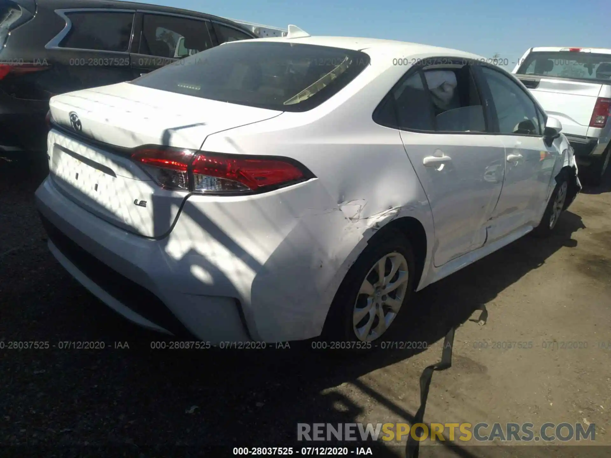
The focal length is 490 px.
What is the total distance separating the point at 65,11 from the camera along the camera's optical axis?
4.29m

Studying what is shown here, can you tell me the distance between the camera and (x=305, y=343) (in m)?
2.73

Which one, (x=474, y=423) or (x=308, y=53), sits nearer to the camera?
(x=474, y=423)

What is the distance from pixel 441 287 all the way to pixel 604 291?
4.38 ft

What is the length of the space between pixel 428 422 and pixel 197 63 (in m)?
2.31

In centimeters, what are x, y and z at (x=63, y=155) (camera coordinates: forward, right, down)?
(243, -119, -36)

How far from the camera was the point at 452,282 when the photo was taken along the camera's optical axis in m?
3.71

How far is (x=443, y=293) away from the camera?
138 inches

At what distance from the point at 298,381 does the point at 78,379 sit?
103cm

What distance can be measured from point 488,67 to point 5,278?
342 cm

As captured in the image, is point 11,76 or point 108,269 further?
point 11,76

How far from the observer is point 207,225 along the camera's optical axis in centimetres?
187

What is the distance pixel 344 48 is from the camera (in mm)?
2727

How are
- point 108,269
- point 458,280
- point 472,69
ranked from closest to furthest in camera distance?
point 108,269
point 472,69
point 458,280

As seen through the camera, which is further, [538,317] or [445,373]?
[538,317]

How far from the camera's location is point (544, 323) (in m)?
3.25

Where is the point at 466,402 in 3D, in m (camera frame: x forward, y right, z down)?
(2.44, 0.80, 0.86)

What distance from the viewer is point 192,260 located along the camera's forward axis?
1904mm

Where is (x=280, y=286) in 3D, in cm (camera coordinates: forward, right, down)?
(197, -10, 23)

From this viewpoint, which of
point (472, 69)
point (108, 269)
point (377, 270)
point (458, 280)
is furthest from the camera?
point (458, 280)

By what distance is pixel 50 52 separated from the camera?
4094 millimetres

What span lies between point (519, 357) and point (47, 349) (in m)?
2.56

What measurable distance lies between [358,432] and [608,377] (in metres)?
1.57
